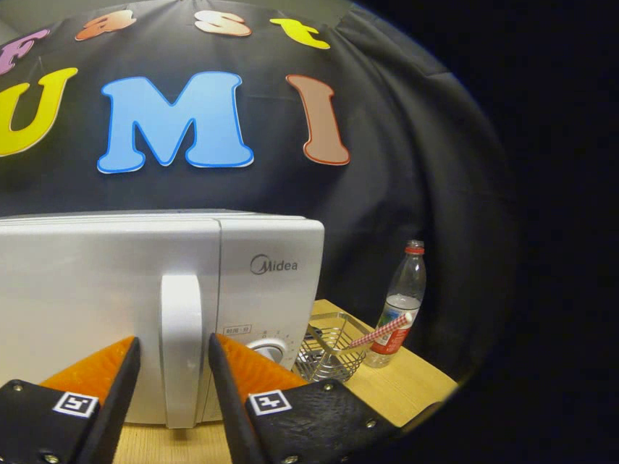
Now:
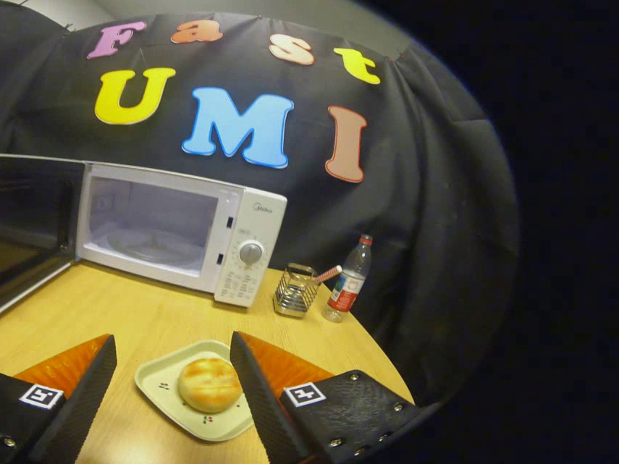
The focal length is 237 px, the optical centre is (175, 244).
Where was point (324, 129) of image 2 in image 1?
[289, 104]
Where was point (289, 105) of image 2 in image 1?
[235, 80]
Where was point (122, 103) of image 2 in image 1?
[14, 126]
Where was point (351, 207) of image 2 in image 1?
[348, 197]
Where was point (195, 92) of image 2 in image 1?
[105, 89]
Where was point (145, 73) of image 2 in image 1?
[41, 81]
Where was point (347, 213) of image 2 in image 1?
[346, 206]
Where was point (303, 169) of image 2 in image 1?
[276, 162]
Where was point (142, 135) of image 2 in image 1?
[45, 163]
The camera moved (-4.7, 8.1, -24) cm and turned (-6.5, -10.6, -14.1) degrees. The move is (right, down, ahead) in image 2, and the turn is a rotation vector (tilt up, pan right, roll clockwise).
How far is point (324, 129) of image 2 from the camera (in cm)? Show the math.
In image 1: (289, 104)
Lens distortion: too large to triangulate
Depth ≈ 55.6 cm
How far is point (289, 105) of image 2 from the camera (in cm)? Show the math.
In image 1: (235, 80)
Lens distortion: too large to triangulate
Depth ≈ 57.1 cm
